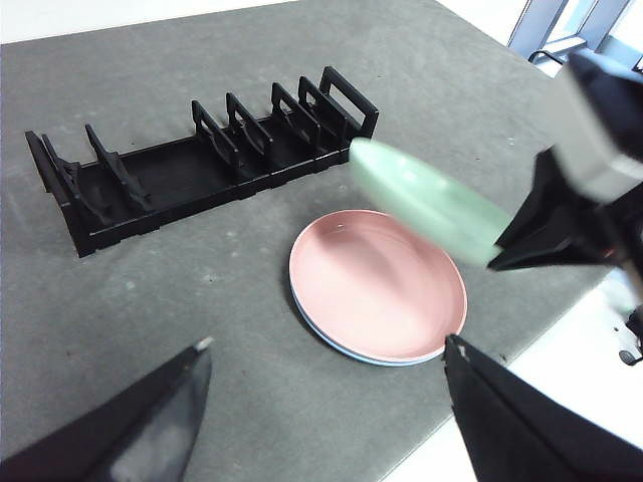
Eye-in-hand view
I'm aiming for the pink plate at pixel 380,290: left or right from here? right
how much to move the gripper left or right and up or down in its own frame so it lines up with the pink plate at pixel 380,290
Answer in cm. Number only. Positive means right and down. [5.7, 16.3]
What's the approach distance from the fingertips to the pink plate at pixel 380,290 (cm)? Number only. 36.1
